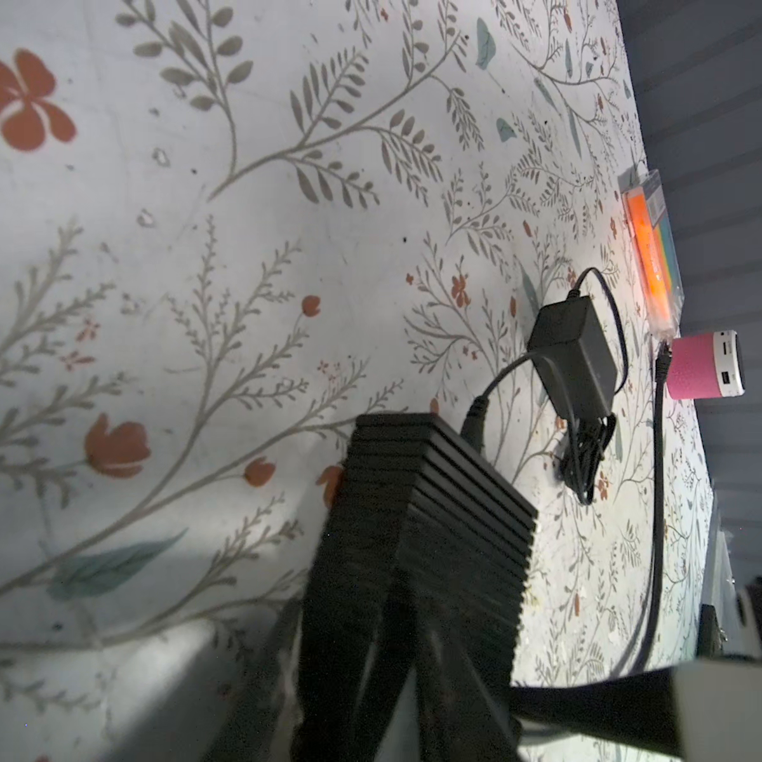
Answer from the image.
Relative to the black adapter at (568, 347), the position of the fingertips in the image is lower.
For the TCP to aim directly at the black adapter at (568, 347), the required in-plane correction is 4.0 inches right and 0.4 inches up.
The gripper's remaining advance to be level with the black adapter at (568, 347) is 4.9 inches.
